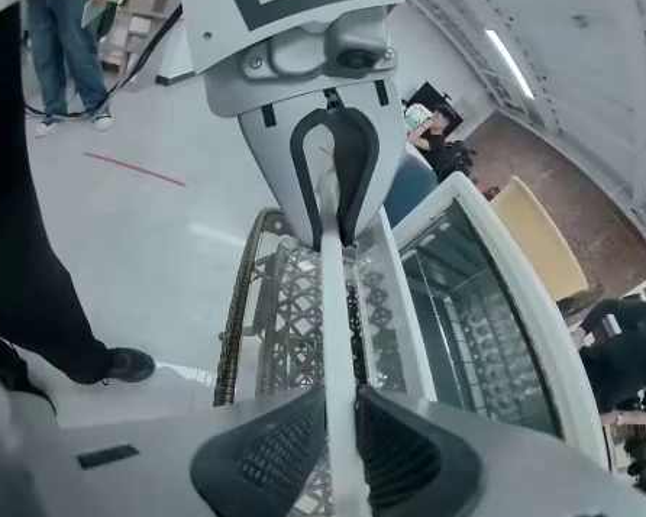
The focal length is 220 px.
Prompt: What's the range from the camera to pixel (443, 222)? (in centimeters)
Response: 29.1

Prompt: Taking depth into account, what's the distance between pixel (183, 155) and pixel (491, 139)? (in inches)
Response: 222.1

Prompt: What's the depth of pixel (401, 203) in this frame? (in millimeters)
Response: 1051

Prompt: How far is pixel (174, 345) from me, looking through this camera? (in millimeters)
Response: 788

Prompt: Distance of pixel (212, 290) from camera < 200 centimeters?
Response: yes

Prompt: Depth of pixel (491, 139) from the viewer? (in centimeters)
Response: 379.4

